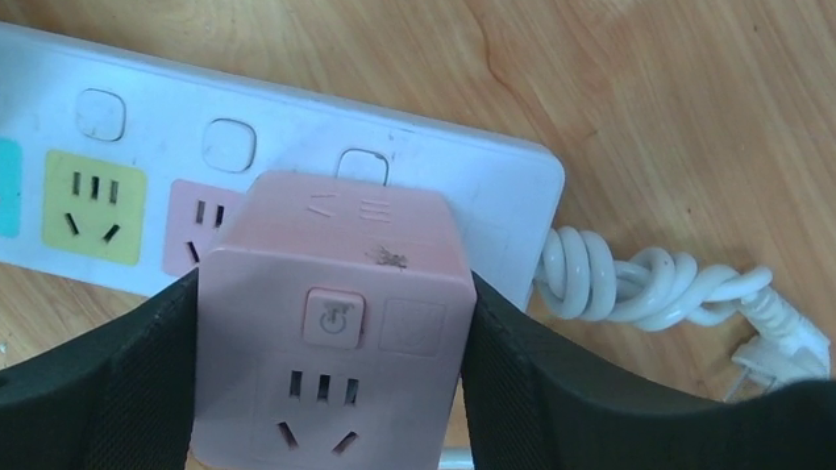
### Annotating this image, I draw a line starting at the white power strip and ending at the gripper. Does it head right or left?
right

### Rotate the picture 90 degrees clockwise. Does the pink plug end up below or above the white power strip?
below

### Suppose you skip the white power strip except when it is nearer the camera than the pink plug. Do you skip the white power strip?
yes

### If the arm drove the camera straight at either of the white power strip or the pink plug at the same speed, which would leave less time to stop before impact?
the pink plug

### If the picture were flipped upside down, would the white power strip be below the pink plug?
yes

